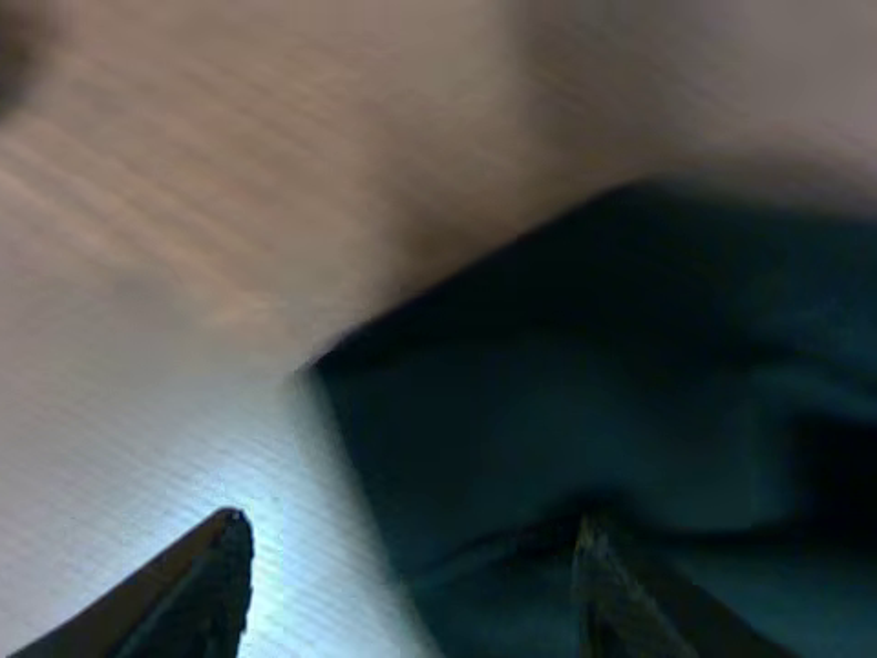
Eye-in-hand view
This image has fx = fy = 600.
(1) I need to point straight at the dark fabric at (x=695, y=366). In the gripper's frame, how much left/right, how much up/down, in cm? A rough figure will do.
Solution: Go 9 centimetres to the right and 2 centimetres down.
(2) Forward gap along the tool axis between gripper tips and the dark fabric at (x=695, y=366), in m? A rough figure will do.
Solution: About 0.09 metres along the axis.
